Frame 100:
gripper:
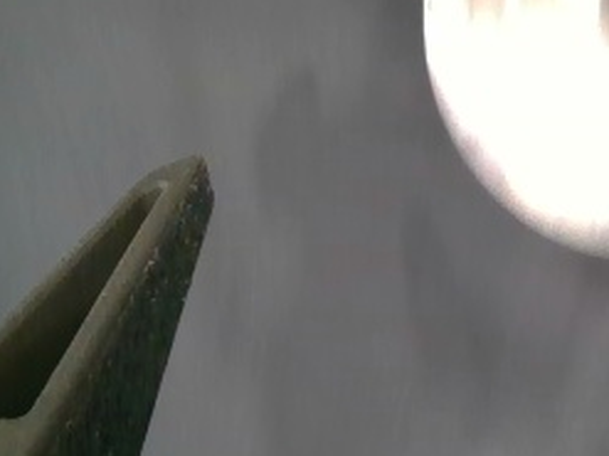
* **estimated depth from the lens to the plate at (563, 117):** 208 millimetres
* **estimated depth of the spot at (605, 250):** 224 millimetres
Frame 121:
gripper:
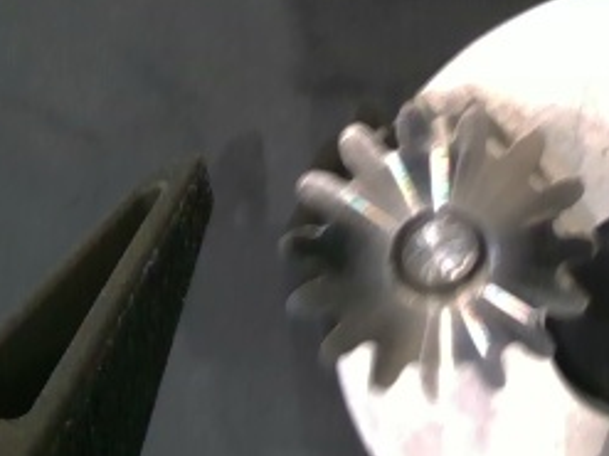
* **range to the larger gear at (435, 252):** 133 millimetres
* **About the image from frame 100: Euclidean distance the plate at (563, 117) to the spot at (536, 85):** 12 millimetres
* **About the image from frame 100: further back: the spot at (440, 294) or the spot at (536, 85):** The spot at (440, 294)
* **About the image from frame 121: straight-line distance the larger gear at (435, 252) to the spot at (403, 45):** 47 millimetres
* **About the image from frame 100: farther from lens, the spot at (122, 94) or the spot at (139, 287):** The spot at (122, 94)
